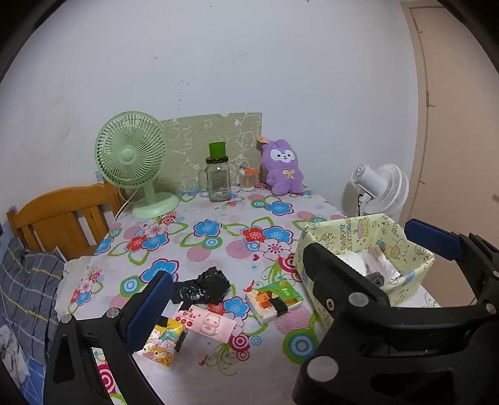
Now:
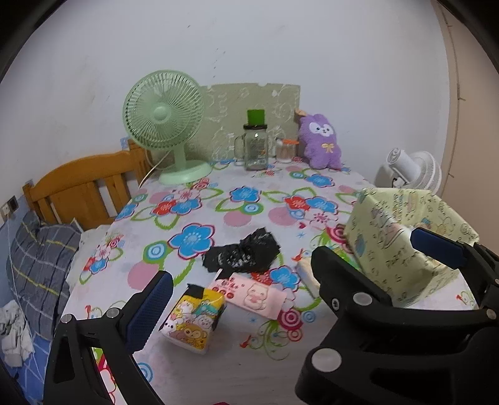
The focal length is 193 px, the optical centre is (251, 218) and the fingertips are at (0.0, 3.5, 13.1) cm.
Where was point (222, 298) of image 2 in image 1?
[182, 326]
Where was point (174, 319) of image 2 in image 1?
[147, 343]
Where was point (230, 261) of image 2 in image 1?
[188, 295]
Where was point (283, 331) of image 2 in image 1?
[233, 353]
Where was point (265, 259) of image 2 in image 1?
[217, 293]
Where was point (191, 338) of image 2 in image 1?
[159, 357]
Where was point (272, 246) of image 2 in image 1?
[222, 282]
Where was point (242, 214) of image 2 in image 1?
[203, 248]
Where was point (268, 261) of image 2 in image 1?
[219, 295]
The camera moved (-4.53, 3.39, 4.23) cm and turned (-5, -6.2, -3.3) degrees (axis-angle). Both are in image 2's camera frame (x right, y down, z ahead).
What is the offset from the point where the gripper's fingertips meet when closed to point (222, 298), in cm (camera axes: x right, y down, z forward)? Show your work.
Same point in image 1: (182, 326)
Lens distortion: too large to triangulate
Depth ≈ 20.1 cm
Right of the camera ≈ -3.3 cm
Down from the camera ≈ 9.0 cm
From the fingertips = (right, down, depth) − fingertips = (-3.3, 9.0, 20.1) − (0.0, 3.5, 13.1) = (-3.3, 5.5, 7.0) cm
Between the fingers? no
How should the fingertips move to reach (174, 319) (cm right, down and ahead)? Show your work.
Same point in image 1: (147, 343)
Lens distortion: too large to triangulate
Depth ≈ 17.3 cm
Right of the camera ≈ -8.3 cm
Down from the camera ≈ 10.9 cm
From the fingertips = (right, down, depth) − fingertips = (-8.3, 10.9, 17.3) − (0.0, 3.5, 13.1) = (-8.3, 7.4, 4.2) cm
Between the fingers? no
